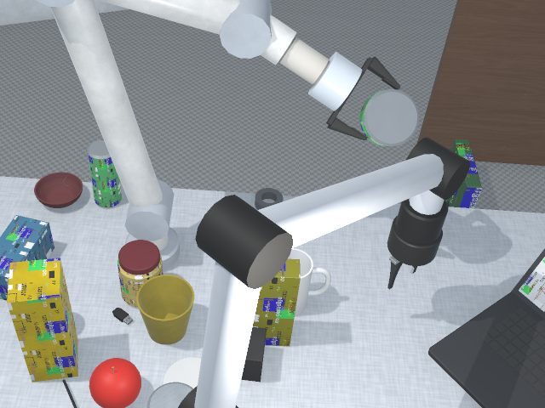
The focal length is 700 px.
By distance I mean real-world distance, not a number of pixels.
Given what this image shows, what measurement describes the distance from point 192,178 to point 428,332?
5.196 feet

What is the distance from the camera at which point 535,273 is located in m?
1.249

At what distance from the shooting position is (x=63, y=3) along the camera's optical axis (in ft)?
2.936

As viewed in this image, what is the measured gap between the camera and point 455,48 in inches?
97.53

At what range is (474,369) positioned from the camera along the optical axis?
115.3 cm

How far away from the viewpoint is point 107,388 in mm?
1024

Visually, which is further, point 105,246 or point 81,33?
point 105,246

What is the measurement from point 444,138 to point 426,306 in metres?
1.627

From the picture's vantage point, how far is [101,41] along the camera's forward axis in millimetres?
965

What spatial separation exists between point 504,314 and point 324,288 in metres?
0.323

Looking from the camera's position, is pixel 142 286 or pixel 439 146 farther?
pixel 142 286

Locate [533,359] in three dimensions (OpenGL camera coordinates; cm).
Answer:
(43.5, -26.1, -117.3)

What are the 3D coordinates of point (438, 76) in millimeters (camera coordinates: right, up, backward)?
(606, 467, -2562)

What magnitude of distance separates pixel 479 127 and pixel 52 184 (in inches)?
72.36

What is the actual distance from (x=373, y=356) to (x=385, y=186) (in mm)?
432

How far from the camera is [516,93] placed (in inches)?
102.59

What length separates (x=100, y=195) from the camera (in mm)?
1340

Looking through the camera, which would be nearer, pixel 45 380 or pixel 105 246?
pixel 45 380

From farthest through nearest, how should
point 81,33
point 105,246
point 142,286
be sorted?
point 105,246 → point 142,286 → point 81,33

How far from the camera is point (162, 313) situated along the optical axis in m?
1.195

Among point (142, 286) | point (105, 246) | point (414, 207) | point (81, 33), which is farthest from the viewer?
point (105, 246)

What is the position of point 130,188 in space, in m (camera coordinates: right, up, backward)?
(-0.230, 0.026, -1.141)

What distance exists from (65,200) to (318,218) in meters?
0.784
